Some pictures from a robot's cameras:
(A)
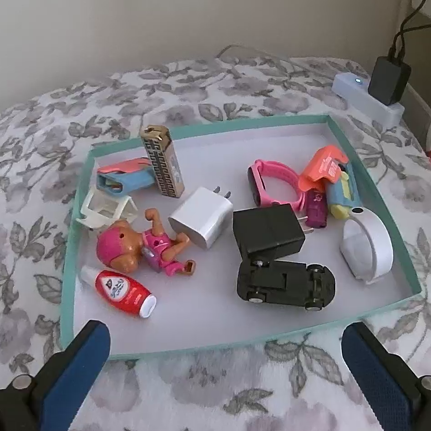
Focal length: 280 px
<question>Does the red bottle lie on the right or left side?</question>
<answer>left</answer>
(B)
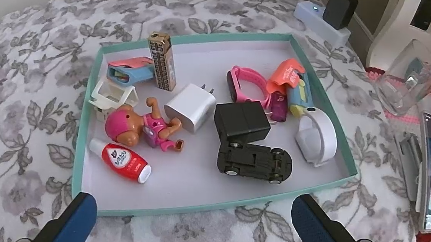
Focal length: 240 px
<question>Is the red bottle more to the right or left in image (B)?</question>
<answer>left</answer>
